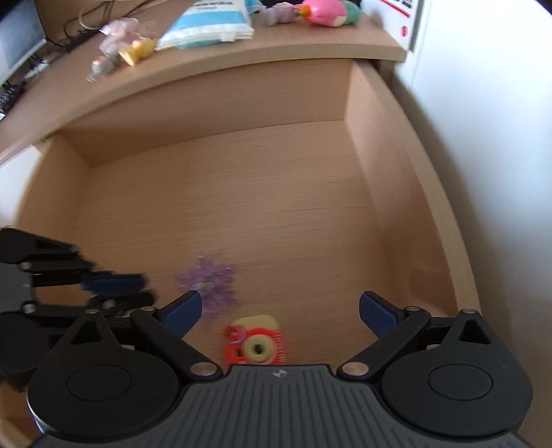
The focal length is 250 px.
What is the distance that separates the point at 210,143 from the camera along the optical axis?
340 mm

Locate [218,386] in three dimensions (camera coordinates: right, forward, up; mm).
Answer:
(-13, 49, -35)

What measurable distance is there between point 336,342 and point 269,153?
0.238 meters

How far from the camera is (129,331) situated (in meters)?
0.074

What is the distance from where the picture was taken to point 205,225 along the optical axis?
0.928ft

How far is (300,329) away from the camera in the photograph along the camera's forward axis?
0.743 feet

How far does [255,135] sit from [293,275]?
202 millimetres

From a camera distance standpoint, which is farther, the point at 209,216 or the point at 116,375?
the point at 209,216

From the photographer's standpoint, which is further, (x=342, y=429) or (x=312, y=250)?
(x=312, y=250)

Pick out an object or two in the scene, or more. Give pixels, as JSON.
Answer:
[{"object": "red toy", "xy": [255, 346]}, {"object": "drawer", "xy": [379, 172]}]

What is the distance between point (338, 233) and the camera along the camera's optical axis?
266 millimetres

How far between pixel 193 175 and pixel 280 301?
7.64 inches

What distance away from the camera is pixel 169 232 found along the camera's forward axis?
0.927 ft

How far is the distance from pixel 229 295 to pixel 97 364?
0.202m

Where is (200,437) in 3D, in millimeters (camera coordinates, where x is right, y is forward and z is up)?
(-14, 34, -38)

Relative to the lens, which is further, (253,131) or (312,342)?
(253,131)

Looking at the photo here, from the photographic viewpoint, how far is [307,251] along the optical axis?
0.856 feet

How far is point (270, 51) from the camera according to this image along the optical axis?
0.784 feet
